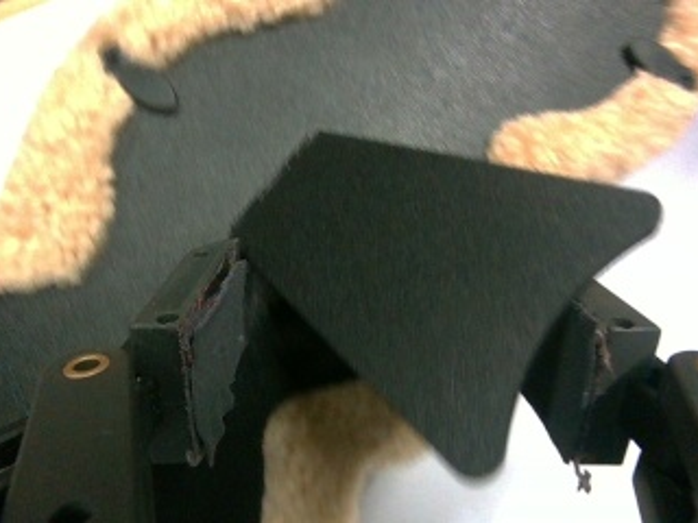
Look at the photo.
Could you estimate how much farther the surface at (670, 234) is from the camera than the surface at (430, 493), in metres? About 0.062 m
Given the surface at (251, 504) and the surface at (116, 262), return the one farther from the camera. The surface at (116, 262)
If I'm looking through this camera, how far away is the surface at (151, 179), in metres? About 0.159 m
